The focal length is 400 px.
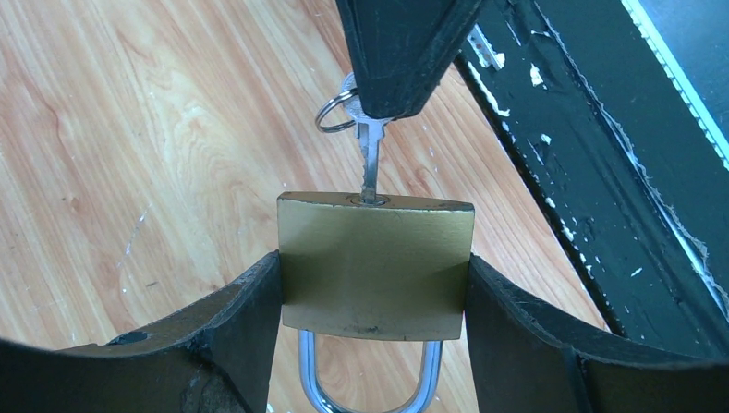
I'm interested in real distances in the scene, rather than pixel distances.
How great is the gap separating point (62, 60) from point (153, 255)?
0.14 metres

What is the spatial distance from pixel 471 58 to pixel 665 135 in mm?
140

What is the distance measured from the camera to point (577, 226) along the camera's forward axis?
25.6 centimetres

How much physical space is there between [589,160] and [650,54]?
87 mm

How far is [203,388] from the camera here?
74mm

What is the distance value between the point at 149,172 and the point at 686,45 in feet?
1.22

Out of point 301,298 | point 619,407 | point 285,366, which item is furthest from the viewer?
point 285,366

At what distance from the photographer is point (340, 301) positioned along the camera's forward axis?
0.14 m

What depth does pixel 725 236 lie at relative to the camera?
0.25 m

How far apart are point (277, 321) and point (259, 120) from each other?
0.564ft

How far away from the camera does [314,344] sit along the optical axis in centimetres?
15.6

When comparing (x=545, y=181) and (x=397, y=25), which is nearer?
(x=397, y=25)

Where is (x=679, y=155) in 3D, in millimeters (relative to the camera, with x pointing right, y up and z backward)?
(211, 34, -257)

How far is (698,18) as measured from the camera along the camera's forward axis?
26.9cm

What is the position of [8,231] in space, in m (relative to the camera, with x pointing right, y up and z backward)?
(-0.225, -0.016, -0.259)

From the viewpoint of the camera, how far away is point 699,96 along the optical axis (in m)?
0.26

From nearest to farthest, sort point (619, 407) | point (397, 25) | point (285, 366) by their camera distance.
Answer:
point (619, 407) < point (397, 25) < point (285, 366)

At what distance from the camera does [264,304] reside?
113mm

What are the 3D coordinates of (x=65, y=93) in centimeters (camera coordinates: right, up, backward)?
(-19.7, 7.4, -27.0)

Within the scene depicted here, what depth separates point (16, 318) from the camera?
0.25 meters

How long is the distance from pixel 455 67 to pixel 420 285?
0.19m

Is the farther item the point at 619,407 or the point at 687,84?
the point at 687,84
